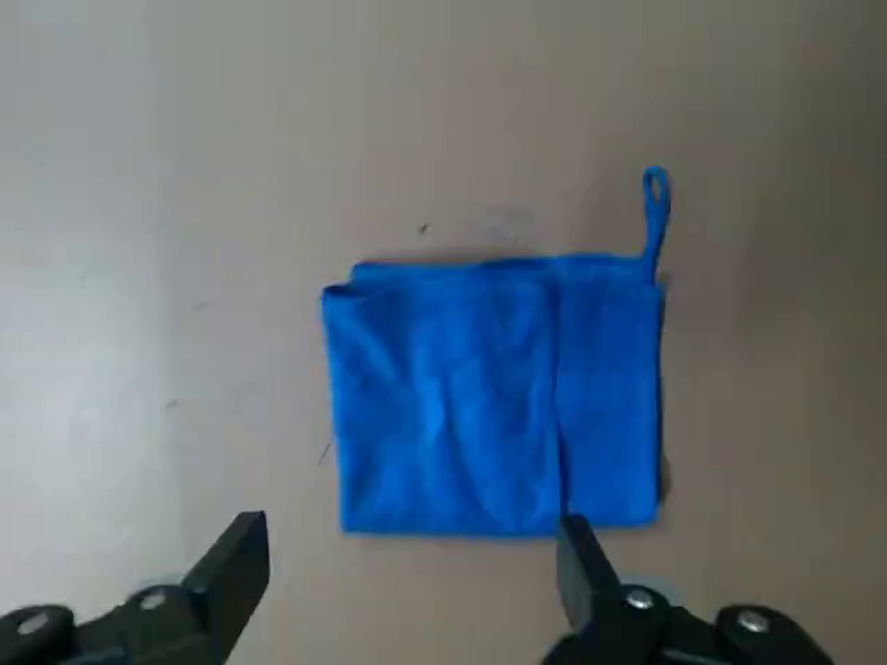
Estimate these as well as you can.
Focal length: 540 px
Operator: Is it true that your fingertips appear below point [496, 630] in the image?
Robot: no
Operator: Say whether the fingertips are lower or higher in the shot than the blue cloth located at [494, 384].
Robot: lower
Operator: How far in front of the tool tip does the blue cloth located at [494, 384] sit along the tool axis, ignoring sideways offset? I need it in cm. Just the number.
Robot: 12.1
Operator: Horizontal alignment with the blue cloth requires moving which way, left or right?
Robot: right
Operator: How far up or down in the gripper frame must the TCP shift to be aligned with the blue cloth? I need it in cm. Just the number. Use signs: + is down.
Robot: -1.5
